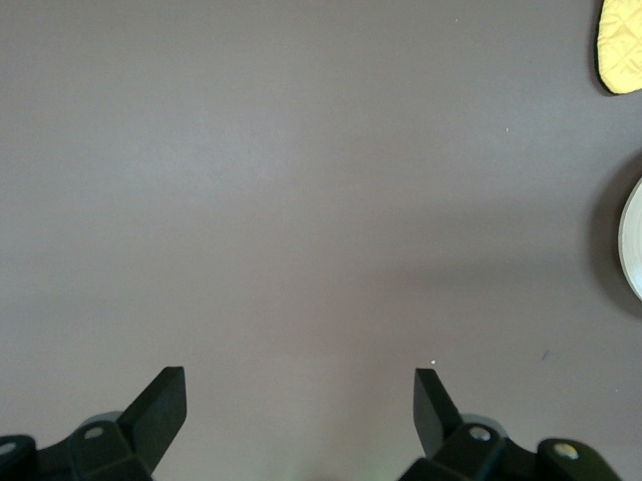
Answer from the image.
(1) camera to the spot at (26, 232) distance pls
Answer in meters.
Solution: 0.646 meters.
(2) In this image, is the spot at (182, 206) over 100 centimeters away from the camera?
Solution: Nope.
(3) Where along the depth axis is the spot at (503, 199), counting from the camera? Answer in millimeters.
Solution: 614 millimeters.
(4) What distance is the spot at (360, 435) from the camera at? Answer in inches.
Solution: 26.9 inches.
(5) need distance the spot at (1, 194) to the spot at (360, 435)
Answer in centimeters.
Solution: 73.1 centimeters.
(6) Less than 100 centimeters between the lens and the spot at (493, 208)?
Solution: Yep.
